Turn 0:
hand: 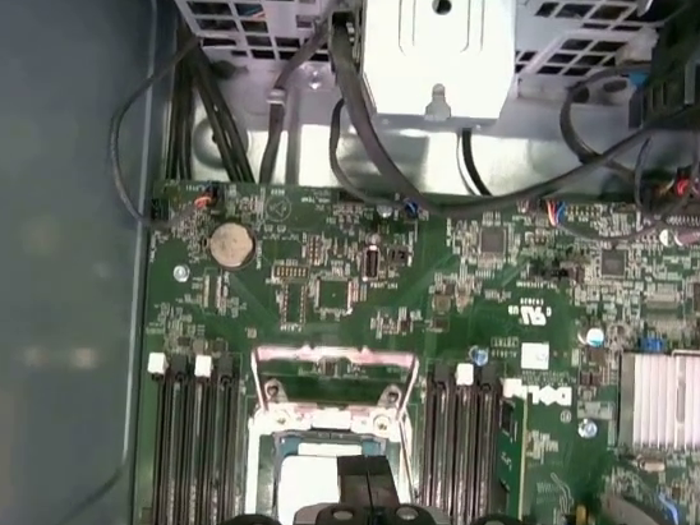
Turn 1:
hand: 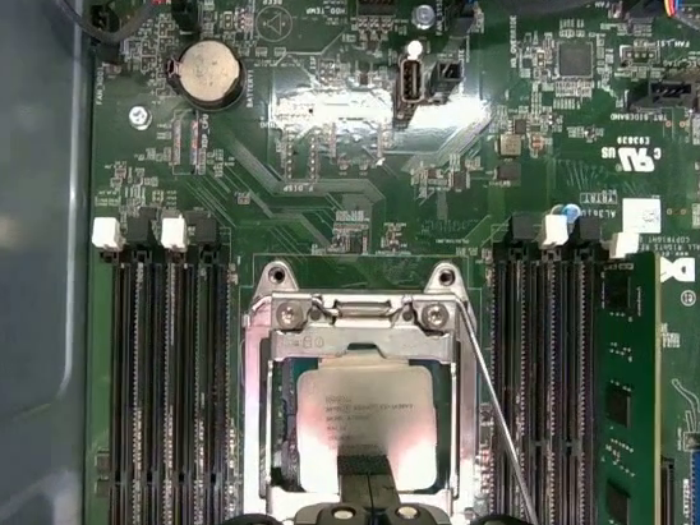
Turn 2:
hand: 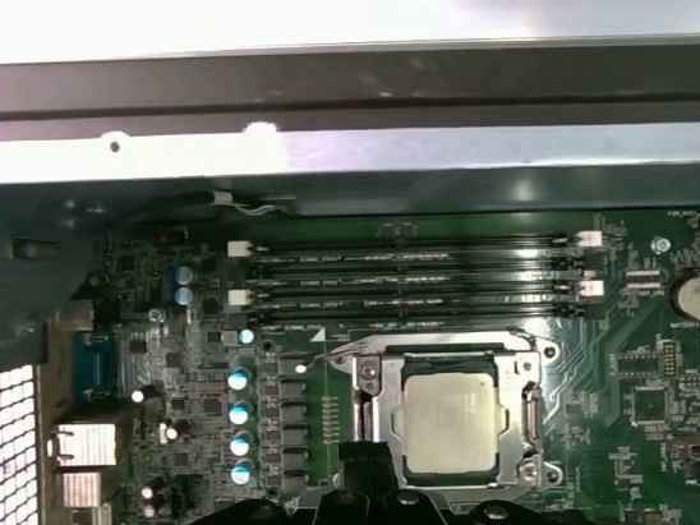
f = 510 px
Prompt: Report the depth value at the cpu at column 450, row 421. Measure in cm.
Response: 21.9 centimeters

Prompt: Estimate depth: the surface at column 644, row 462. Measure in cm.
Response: 23.0 centimeters

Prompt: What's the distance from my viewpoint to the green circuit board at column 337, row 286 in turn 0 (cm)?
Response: 23.9 centimeters

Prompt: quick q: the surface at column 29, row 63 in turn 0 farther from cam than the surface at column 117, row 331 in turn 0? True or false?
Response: false

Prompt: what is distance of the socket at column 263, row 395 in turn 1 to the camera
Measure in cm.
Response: 16.2 centimeters

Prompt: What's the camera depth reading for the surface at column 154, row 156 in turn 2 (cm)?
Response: 7.8 centimeters

